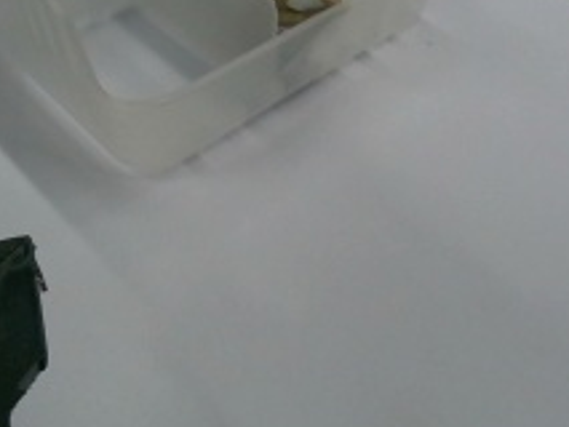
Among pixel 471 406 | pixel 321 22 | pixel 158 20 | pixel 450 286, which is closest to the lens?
pixel 471 406

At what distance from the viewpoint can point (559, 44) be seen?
0.355 meters

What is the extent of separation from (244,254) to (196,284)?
0.024 meters

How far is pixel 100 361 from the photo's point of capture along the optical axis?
214 mm

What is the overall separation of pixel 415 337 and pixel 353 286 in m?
0.032

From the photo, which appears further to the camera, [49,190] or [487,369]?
[49,190]

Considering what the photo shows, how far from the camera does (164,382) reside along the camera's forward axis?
0.692 ft

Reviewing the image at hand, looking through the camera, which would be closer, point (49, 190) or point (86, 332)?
point (86, 332)

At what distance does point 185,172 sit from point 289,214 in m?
0.054

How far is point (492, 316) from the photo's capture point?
23.5 centimetres

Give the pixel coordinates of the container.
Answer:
[180,73]

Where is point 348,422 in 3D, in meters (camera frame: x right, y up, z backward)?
(0.023, -0.075, -0.206)

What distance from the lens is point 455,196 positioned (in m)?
0.275

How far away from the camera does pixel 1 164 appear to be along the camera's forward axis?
0.893ft

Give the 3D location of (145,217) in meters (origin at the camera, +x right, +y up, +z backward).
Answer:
(-0.061, -0.002, -0.256)

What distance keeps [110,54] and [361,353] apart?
21.5cm

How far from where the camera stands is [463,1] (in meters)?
0.378

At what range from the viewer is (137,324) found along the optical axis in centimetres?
22.5
